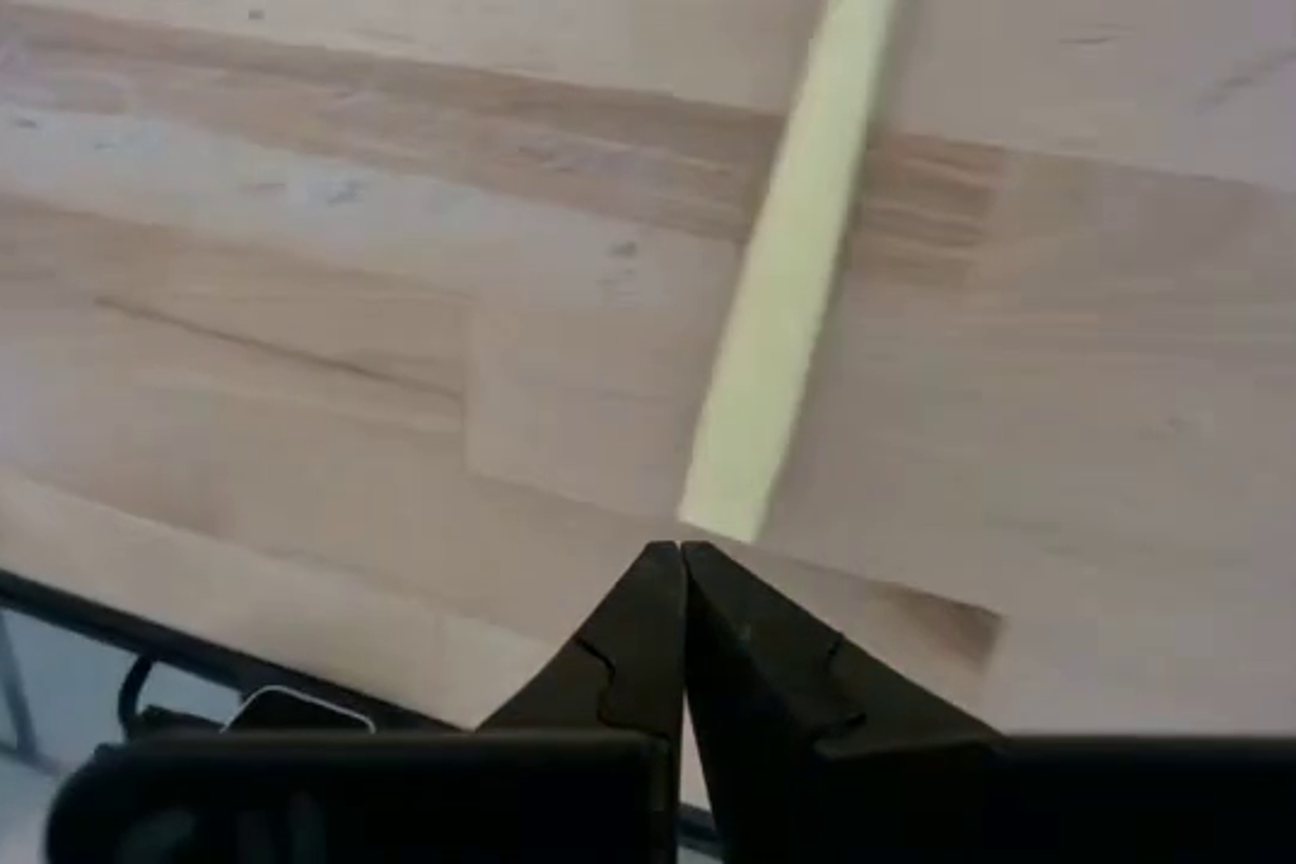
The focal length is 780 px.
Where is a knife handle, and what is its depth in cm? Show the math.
Pixel: (792, 266)
Edges: (745, 251), (839, 276)
Size in the image = √((839 - 745)² + (276 - 251)²) = 97 px
True size ≈ 2.0 cm
Distance = focal length · true size / size in the image = 780 · 2.0 / 97 = 16.1 cm
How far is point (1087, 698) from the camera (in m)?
0.19
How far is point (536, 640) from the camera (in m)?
0.23
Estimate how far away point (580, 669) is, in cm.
6.8
